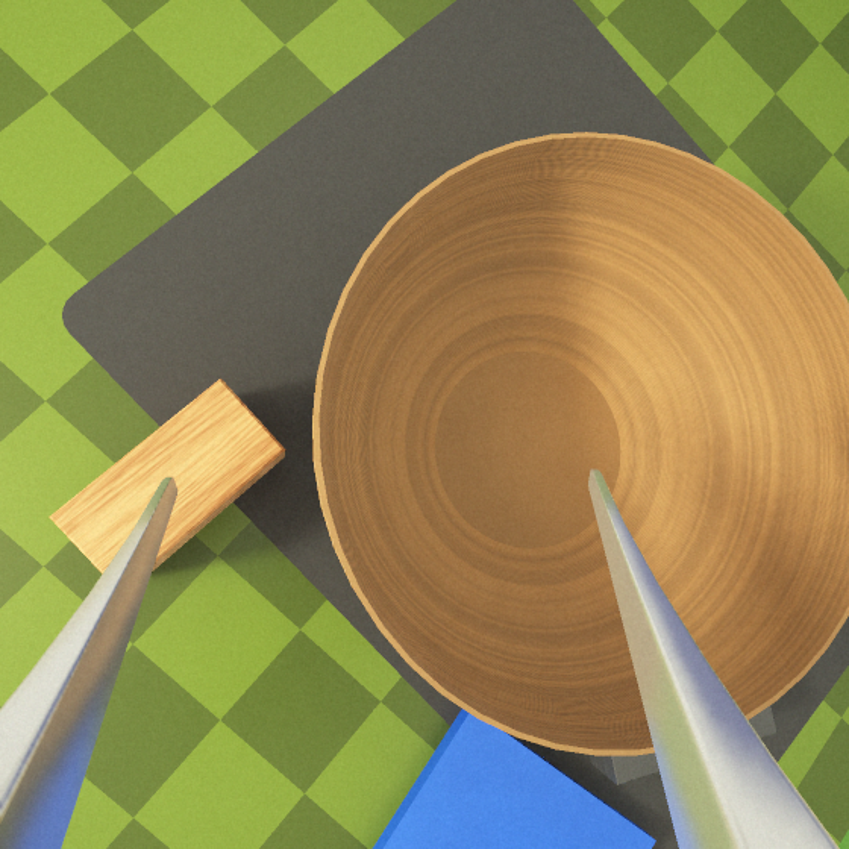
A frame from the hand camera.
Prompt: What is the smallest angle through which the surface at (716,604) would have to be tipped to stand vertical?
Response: Approximately 28 degrees.

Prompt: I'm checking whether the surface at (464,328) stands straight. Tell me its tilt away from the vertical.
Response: Approximately 56 degrees.

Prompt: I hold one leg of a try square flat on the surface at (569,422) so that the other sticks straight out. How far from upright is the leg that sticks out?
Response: Approximately 0 degrees.

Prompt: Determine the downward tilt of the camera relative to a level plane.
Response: Approximately 76 degrees.

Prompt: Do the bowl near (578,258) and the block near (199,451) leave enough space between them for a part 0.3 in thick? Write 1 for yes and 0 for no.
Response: 1

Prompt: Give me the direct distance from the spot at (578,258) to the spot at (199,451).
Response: Approximately 7.3 in.

